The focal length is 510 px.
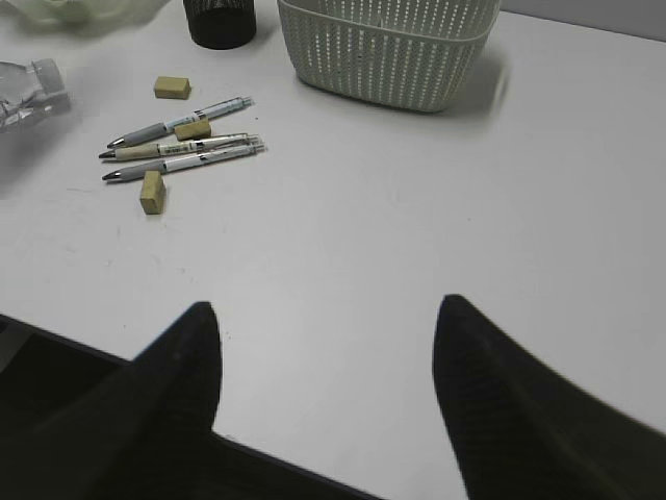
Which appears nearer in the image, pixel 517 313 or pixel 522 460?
pixel 522 460

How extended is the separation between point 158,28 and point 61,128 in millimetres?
184

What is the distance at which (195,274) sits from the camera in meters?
0.398

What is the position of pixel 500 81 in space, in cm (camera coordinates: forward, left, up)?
(55.2, -17.6, 16.0)

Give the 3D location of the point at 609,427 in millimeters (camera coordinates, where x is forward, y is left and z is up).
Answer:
(70, -37, -27)

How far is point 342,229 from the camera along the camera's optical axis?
0.425m

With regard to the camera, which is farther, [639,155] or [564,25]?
[564,25]

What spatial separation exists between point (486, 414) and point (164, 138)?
1.517 feet

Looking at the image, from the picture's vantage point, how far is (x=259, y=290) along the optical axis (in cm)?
38.9

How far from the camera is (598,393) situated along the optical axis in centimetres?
34.4

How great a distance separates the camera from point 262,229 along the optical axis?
0.425 meters

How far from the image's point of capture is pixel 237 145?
489 millimetres

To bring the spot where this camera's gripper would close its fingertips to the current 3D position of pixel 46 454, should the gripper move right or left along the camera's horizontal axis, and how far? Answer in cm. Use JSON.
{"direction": "left", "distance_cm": 3.4}

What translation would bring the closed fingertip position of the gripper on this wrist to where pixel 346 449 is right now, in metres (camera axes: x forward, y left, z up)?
(0.200, -0.008, -0.111)

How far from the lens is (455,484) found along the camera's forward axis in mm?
310

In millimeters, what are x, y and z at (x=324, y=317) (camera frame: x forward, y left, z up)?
(375, 9, -64)

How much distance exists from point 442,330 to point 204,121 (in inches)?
16.55

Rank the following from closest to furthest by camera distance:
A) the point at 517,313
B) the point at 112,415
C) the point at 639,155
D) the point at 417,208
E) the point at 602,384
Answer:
the point at 112,415, the point at 602,384, the point at 517,313, the point at 417,208, the point at 639,155

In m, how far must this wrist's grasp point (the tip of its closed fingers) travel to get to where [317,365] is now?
0.242

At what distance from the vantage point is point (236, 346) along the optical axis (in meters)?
0.361

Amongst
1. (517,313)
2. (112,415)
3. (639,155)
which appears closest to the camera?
(112,415)

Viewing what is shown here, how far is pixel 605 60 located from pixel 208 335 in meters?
0.609

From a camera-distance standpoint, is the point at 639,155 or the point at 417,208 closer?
the point at 417,208

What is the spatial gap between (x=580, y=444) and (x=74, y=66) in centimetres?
62.0

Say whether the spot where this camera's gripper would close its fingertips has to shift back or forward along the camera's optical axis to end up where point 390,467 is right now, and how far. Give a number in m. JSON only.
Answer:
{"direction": "forward", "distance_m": 0.194}

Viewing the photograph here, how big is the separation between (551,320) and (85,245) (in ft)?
1.196

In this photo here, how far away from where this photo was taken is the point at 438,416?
0.333 metres
